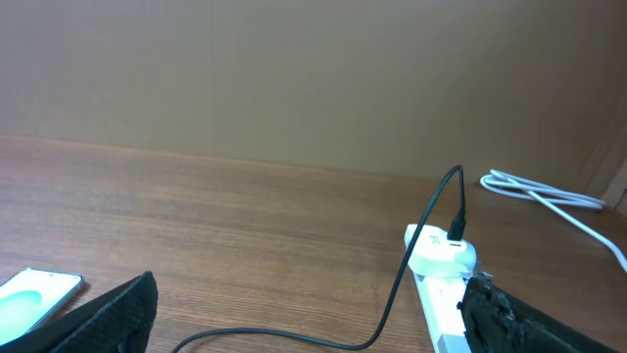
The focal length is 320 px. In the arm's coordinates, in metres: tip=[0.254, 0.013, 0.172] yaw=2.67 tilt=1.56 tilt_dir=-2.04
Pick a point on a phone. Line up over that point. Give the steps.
Phone: at (35, 292)
Where the gripper would land: below the image
Error right in the image ≈ -0.246 m
Error up in the image ≈ 0.148 m
Image right, in the arm's axes = (cos(yaw), sin(yaw)) = (cos(2.67), sin(2.67)) = (-0.891, 0.454)
Image up, in the arm's axes = (-sin(yaw), cos(yaw)) = (-0.454, -0.891)
Move = error right × image right + error up × image up = -0.246 × (-0.891, 0.454) + 0.148 × (-0.454, -0.891) = (0.152, -0.244) m
Target = tip + move = (0.254, 0.013) + (0.152, -0.244) = (0.406, -0.231) m
Distance to move = √(0.152² + (-0.244)²) = 0.287 m
Already lined up (within 0.02 m)? 0.287 ≥ 0.02, so no
